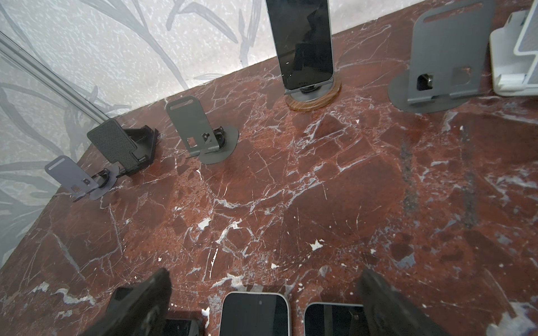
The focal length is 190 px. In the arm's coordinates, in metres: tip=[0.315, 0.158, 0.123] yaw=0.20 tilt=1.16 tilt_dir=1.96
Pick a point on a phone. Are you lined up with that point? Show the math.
Phone: pixel (299, 19)
Going straight down, the gripper lands at: (309, 299)
Error right in the image ≈ 0.056 m (measured in the arm's xy plane; from this camera angle, the point appears left of the landing spot)
Error up in the image ≈ 0.261 m
Image right, in the arm's axes = (cos(yaw), sin(yaw)) = (cos(0.20), sin(0.20)) = (0.980, 0.199)
Image up, in the arm's axes = (-sin(yaw), cos(yaw)) = (-0.199, 0.980)
Move = error right × image right + error up × image up = 0.056 × (0.980, 0.199) + 0.261 × (-0.199, 0.980) = (0.003, 0.267) m
Target = tip + move = (0.315, 0.158) + (0.003, 0.267) = (0.318, 0.425) m
Distance to move = √(0.003² + 0.267²) = 0.267 m
Lined up (within 0.02 m)? 0.267 ≥ 0.02, so no
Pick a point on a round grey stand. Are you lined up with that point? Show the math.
Round grey stand: pixel (443, 103)
Going straight down, the gripper lands at: (309, 299)
Error right in the image ≈ 0.189 m
Error up in the image ≈ 0.177 m
Image right, in the arm's axes = (cos(yaw), sin(yaw)) = (cos(0.20), sin(0.20)) = (0.980, 0.199)
Image up, in the arm's axes = (-sin(yaw), cos(yaw)) = (-0.199, 0.980)
Move = error right × image right + error up × image up = 0.189 × (0.980, 0.199) + 0.177 × (-0.199, 0.980) = (0.150, 0.211) m
Target = tip + move = (0.315, 0.158) + (0.150, 0.211) = (0.465, 0.369) m
Distance to move = √(0.150² + 0.211²) = 0.259 m
Lined up (within 0.02 m)? 0.259 ≥ 0.02, so no
